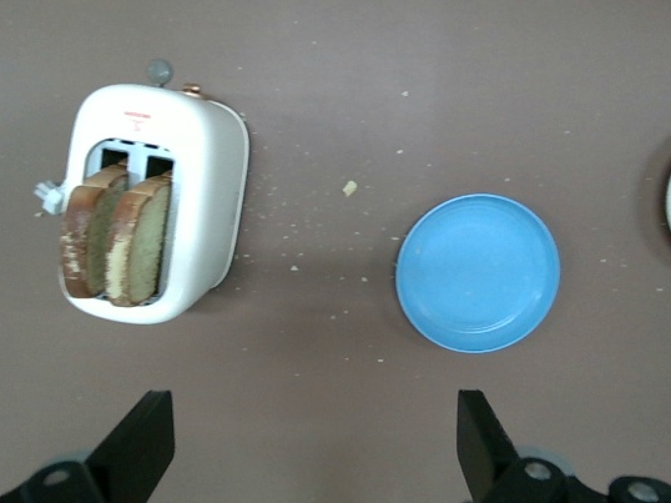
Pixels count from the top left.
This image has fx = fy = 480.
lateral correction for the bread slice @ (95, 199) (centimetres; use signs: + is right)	-19.3
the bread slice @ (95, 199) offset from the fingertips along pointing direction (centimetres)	22.8
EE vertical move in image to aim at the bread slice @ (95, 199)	up
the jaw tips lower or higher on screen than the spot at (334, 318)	lower
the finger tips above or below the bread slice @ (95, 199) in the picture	below
